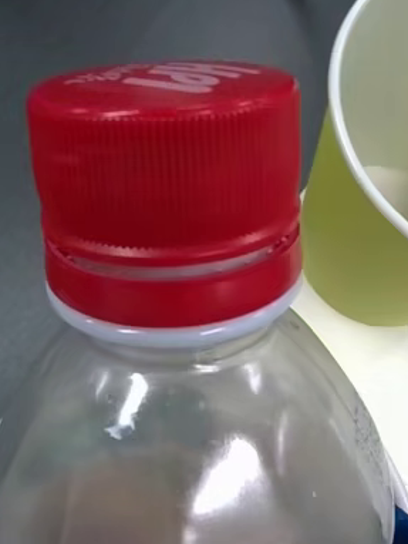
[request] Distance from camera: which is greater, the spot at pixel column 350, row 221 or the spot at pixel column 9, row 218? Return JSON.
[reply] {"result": "spot at pixel column 9, row 218"}
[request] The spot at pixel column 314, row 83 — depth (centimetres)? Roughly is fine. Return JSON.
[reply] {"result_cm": 142}
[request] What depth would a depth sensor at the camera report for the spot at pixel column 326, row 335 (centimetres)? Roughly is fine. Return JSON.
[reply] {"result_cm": 50}
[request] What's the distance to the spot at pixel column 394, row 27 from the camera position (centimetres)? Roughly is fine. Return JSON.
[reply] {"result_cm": 36}
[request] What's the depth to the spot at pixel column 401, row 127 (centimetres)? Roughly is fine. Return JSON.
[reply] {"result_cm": 47}
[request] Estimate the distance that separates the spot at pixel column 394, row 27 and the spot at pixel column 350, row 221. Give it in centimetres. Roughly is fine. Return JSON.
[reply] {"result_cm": 13}
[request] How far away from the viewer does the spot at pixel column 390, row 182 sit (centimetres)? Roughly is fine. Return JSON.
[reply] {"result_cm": 53}
